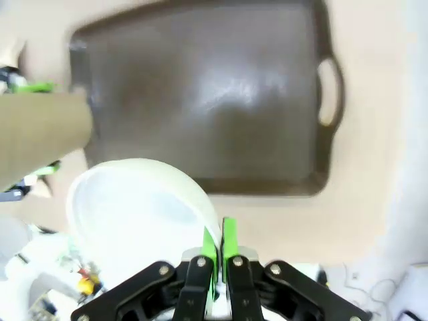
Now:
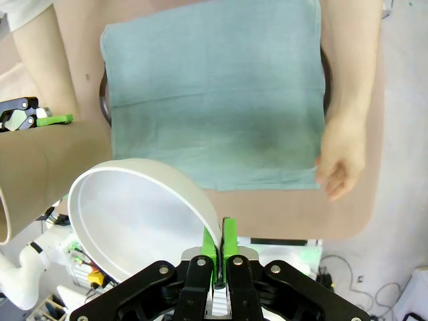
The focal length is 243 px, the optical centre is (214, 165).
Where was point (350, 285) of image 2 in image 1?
[344, 281]
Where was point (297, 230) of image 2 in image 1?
[293, 256]
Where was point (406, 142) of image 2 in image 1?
[406, 140]
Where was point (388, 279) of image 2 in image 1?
[384, 276]
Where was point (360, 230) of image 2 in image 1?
[361, 255]
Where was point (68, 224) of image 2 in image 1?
[56, 233]
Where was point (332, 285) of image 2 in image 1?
[327, 282]
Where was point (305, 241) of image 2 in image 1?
hidden
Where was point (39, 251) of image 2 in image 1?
[27, 261]
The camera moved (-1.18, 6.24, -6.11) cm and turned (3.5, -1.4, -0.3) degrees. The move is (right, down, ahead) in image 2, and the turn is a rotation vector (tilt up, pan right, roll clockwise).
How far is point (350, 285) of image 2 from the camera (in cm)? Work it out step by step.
In image 1: (344, 281)
Lens distortion: too large to triangulate
Depth by eye ≈ 146.1 cm
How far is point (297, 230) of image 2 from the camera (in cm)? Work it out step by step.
In image 1: (293, 256)
Lens distortion: too large to triangulate
Depth by eye ≈ 45.7 cm
